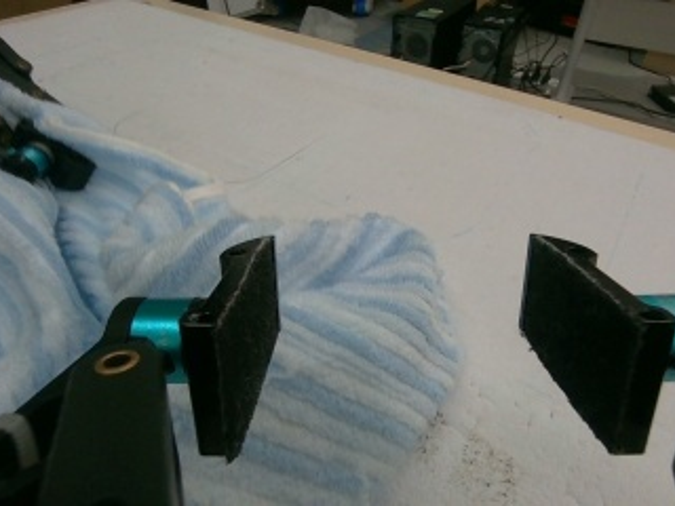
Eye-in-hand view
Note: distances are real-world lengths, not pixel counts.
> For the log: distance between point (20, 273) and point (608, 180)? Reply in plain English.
Approximately 33.0 cm.
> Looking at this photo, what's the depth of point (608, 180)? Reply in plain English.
I'd estimate 29.3 cm.
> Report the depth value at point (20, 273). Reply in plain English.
Maybe 19.5 cm.
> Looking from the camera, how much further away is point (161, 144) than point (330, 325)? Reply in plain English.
Roughly 14.4 cm.
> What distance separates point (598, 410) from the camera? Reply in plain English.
Around 7.5 cm.
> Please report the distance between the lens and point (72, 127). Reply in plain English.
Somewhere near 24.9 cm.
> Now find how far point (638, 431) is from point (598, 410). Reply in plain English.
Roughly 0.6 cm in a straight line.
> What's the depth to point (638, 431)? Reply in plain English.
7.0 cm from the camera.
